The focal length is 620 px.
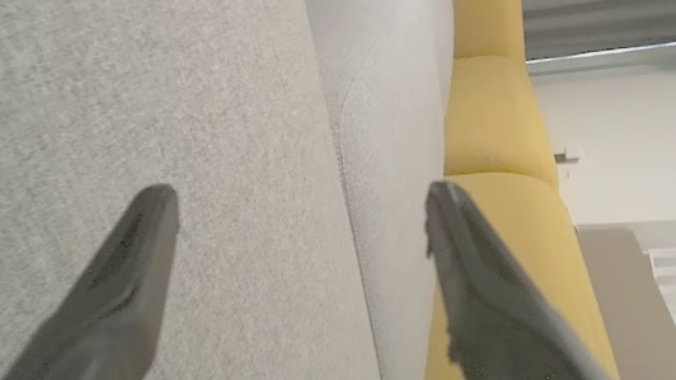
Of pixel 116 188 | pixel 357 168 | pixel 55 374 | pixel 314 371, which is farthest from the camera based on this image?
pixel 357 168

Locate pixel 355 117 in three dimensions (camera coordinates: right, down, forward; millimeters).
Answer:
(19, -83, 704)

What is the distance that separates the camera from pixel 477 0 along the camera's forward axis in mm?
2810

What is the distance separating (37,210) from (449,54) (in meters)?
2.114

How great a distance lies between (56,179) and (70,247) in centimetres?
1.8

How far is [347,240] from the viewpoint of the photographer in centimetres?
44.8

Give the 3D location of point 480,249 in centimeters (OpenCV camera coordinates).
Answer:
(2.0, 0.8, 9.0)

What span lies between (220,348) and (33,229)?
10.1 cm

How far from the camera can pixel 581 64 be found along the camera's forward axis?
3.562 meters

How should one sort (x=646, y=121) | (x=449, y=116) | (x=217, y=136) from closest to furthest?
(x=217, y=136), (x=449, y=116), (x=646, y=121)

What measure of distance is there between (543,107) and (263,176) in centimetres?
300.9

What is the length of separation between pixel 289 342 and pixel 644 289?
66.82 inches

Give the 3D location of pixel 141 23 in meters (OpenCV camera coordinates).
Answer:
(-0.063, -0.053, 0.192)

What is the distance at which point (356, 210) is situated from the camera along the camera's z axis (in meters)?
0.688

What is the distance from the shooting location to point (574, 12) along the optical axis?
3.644 m

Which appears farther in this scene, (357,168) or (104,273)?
(357,168)

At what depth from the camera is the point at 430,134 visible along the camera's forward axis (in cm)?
119.1

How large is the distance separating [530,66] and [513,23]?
2.846ft

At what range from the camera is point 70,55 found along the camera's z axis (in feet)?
0.525

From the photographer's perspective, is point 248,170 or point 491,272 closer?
point 491,272

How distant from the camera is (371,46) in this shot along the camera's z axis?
90.2 cm

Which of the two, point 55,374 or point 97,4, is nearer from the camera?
point 55,374

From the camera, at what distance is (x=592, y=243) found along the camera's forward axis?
1.983m
